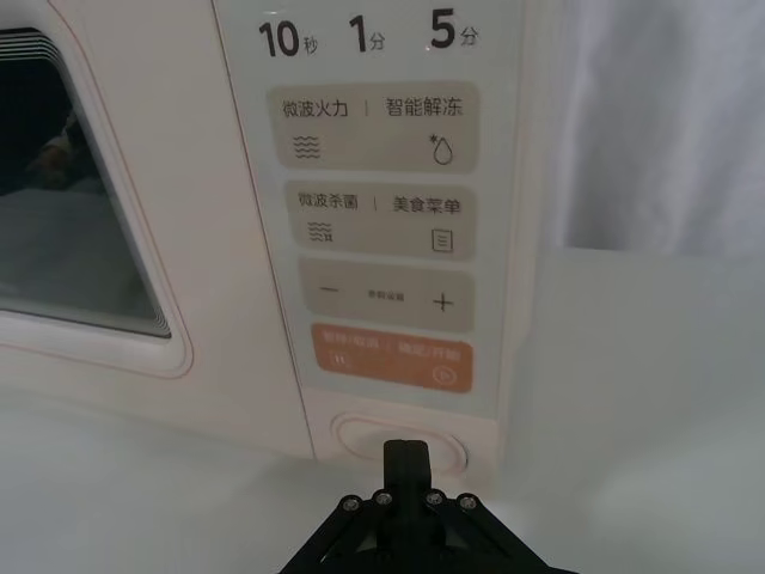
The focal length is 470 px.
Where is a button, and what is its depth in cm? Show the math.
Location: (415, 298)
Edges: (302, 287), (472, 303)
Size in pixels = sqrt((472 - 302)**2 + (303 - 287)**2) = 171 px
Physical size ~ 5.7 cm
Depth = focal length * physical size / size in pixels = 470 * 5.7 / 171 = 15.7 cm
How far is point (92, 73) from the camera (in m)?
0.143
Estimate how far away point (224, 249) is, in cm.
16.4
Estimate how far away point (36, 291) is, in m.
0.229
